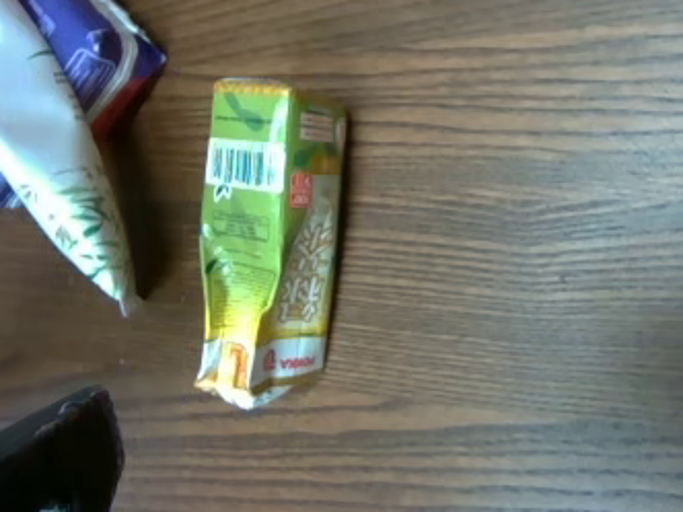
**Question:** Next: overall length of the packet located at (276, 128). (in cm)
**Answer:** 13.7 cm

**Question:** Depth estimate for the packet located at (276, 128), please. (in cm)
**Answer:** 27.1 cm

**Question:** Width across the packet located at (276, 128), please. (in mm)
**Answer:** 59 mm

